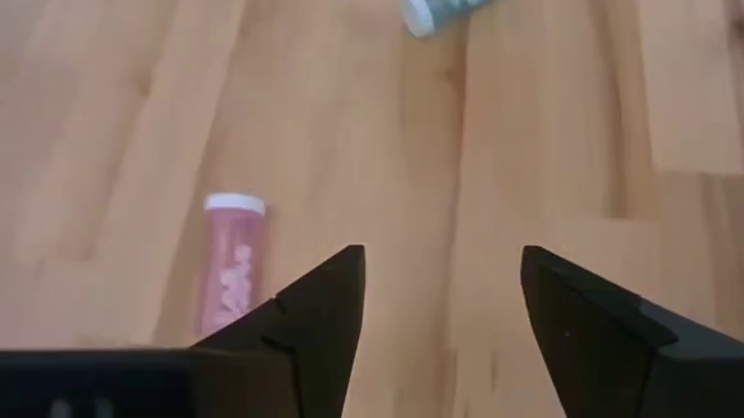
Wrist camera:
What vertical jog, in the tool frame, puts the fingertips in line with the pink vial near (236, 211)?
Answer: Shift 24 mm down.
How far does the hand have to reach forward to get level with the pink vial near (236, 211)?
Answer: The pink vial near (236, 211): 85 mm.
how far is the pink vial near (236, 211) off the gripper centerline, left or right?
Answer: From here, 94 mm to the left.
